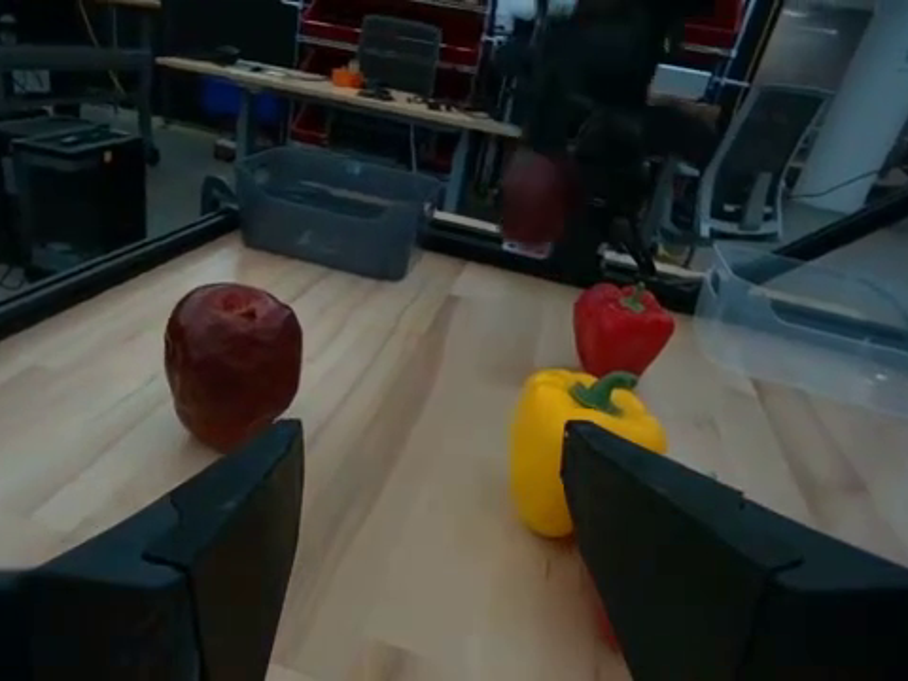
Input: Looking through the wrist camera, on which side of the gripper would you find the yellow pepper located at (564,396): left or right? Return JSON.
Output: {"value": "right"}
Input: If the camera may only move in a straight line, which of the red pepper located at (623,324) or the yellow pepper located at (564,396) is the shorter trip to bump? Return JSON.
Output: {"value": "the yellow pepper"}
